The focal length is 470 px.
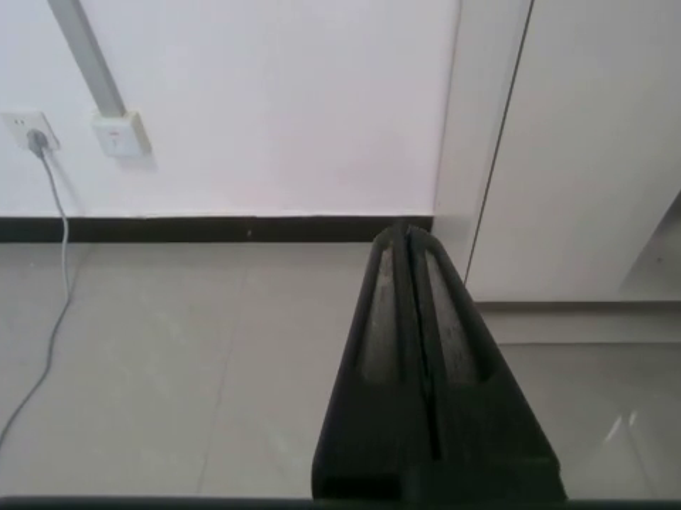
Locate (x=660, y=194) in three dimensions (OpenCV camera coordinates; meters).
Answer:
(0.413, -0.078, 0.573)

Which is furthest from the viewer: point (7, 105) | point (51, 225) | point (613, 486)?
point (51, 225)

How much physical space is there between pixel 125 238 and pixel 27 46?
15.83 inches

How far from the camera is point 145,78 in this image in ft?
2.554

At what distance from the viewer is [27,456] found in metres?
0.756

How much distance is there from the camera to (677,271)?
2.521ft

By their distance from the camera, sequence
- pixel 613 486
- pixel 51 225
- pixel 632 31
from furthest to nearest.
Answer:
pixel 51 225 > pixel 613 486 > pixel 632 31

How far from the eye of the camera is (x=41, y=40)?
0.740 m

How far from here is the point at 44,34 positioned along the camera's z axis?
734 millimetres

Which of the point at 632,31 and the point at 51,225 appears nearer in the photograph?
the point at 632,31

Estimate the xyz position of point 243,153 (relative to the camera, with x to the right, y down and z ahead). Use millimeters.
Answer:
(-179, -188, 875)

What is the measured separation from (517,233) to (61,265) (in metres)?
0.908

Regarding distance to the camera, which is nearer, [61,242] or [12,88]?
[12,88]

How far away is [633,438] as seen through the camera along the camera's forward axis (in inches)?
28.79

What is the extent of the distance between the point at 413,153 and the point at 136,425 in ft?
2.200

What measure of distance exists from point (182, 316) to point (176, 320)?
13 millimetres

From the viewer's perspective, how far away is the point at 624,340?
2.754 ft

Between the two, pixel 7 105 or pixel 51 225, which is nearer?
pixel 7 105

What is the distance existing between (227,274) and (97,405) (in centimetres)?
32.9

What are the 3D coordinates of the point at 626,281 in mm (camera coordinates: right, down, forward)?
(487, 45, 760)

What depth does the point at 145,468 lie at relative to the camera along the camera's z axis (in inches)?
28.85

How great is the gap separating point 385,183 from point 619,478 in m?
0.643

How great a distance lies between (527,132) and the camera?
509 millimetres
